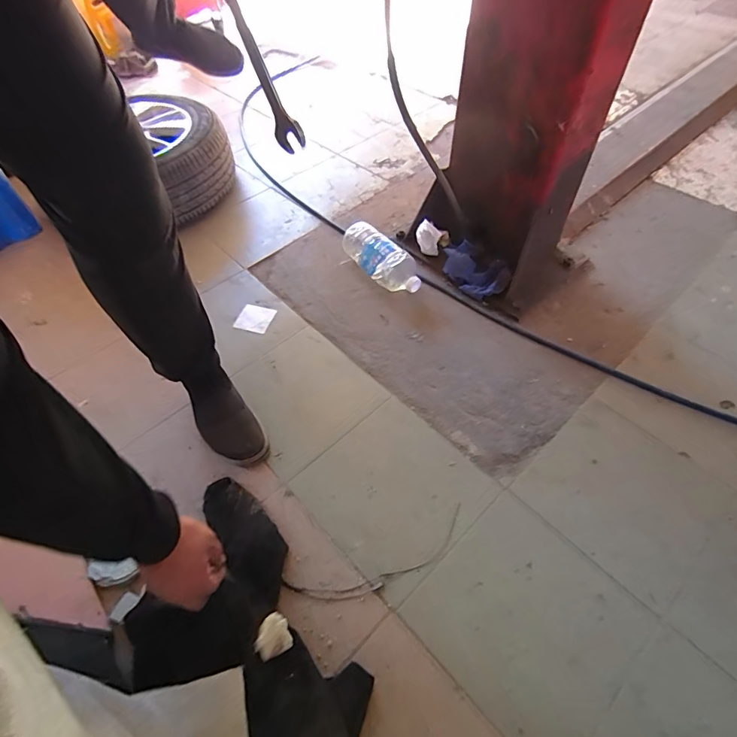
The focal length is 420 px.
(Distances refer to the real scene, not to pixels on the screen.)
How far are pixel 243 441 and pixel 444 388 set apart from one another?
445mm

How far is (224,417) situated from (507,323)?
27.23 inches

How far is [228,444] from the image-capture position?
865 millimetres

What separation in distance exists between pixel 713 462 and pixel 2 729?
1064 millimetres

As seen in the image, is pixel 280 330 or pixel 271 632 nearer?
pixel 271 632

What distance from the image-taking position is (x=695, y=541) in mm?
762

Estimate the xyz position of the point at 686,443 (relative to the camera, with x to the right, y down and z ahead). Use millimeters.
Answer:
(641, 151, 858)

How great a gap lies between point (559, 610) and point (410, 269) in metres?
0.79

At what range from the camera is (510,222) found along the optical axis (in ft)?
3.33

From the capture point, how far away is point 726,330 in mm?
1023

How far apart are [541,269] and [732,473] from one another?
61.4 cm

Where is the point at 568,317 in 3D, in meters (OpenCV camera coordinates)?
(0.503, -0.127, 1.067)

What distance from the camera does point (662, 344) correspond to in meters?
1.01

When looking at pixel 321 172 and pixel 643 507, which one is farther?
pixel 321 172

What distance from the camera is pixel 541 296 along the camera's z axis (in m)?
1.10

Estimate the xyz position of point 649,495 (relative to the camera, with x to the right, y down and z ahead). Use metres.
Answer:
(0.534, 0.241, 0.809)

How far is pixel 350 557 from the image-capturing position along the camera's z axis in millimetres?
752

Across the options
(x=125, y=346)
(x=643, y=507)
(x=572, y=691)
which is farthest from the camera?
(x=125, y=346)

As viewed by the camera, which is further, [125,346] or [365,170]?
[365,170]

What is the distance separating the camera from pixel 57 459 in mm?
337

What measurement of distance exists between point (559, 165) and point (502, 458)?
62.0 centimetres

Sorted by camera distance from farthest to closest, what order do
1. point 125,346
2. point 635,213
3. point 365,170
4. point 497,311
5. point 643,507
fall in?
1. point 365,170
2. point 635,213
3. point 497,311
4. point 125,346
5. point 643,507

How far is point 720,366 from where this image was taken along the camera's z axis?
965 mm
